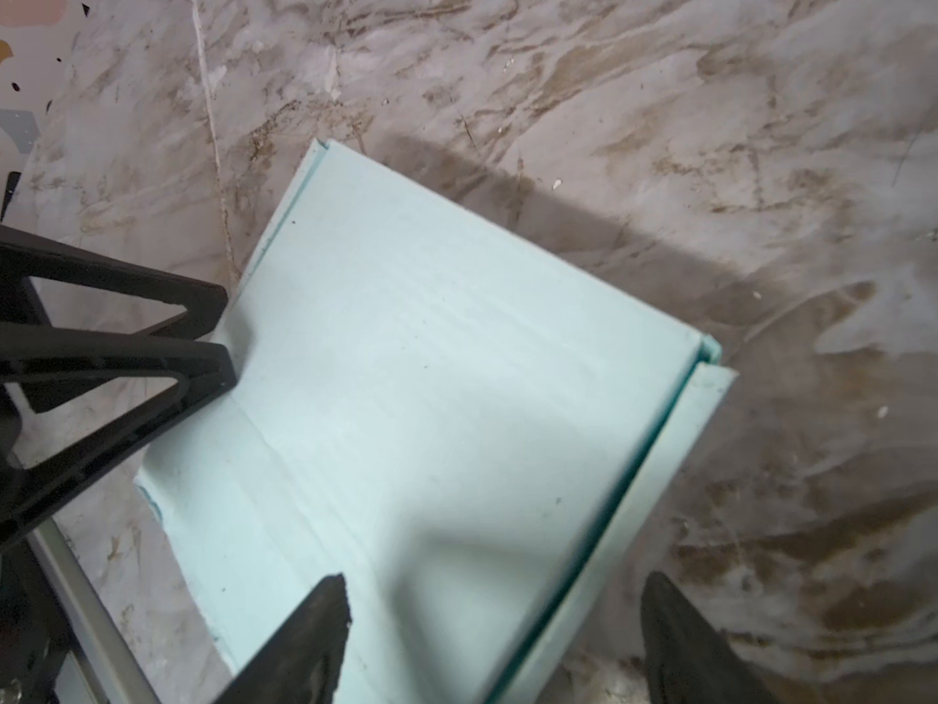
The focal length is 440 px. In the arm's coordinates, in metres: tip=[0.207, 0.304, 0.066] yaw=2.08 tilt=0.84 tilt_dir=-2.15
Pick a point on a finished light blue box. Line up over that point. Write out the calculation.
Finished light blue box: at (445, 444)
Where the gripper would land: (491, 596)
Offset right in the image ~ -0.013 m
Offset up in the image ~ 0.030 m
Image right, in the arm's axes = (cos(yaw), sin(yaw)) = (cos(2.08), sin(2.08)) = (-0.487, 0.873)
Image up, in the arm's axes = (-sin(yaw), cos(yaw)) = (-0.873, -0.487)
Move = offset right * image right + offset up * image up = -0.013 * (-0.487, 0.873) + 0.030 * (-0.873, -0.487) = (-0.020, -0.026) m
Target = tip + move = (0.207, 0.304) + (-0.020, -0.026) = (0.187, 0.278) m
Length of the move = sqrt((-0.020)**2 + (-0.026)**2) = 0.033 m
Already lined up (within 0.02 m)? 0.033 >= 0.02, so no
